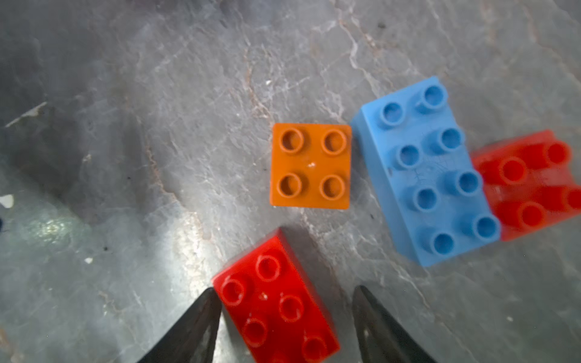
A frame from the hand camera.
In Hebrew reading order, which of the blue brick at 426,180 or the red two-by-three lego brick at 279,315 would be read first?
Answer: The blue brick.
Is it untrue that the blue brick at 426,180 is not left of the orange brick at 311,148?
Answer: No.
